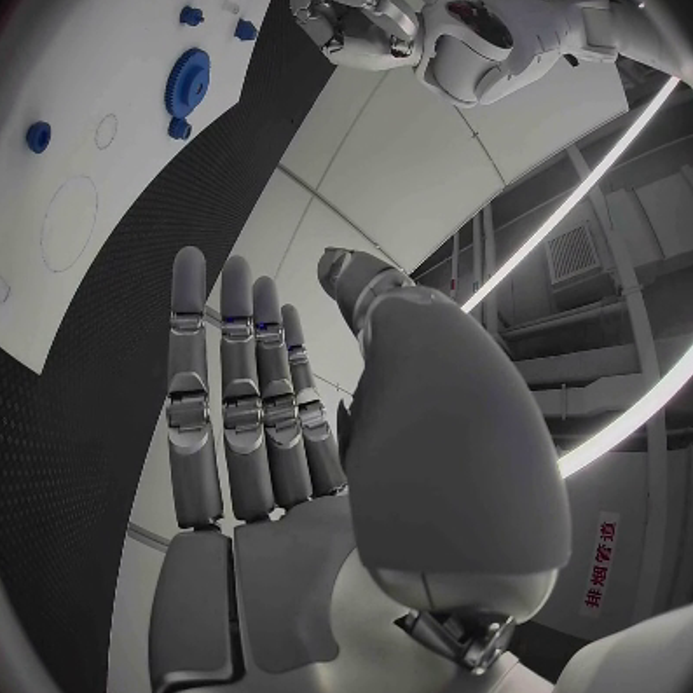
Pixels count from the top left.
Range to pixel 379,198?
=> about 5.1 feet
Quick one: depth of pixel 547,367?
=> about 6.8 feet
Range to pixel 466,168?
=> about 4.3 feet
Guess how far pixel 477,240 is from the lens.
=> about 10.4 feet
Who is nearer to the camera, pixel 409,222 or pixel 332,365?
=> pixel 409,222
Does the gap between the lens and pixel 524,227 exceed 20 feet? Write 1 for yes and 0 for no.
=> 0
